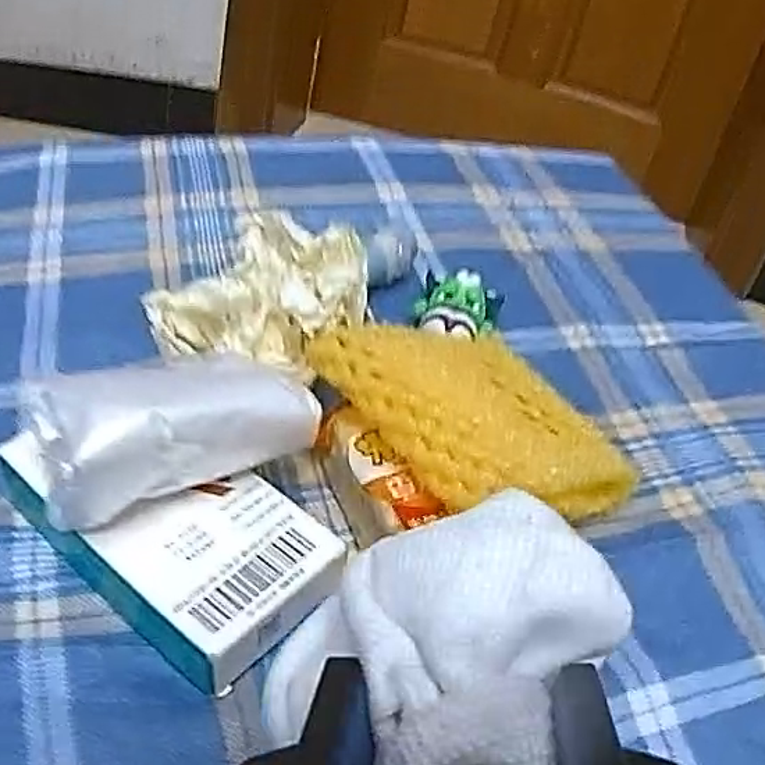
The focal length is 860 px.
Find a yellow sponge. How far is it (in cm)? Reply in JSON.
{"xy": [462, 409], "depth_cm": 23.6}
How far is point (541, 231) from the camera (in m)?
0.38
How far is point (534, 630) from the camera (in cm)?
11.2
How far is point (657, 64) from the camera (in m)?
1.40
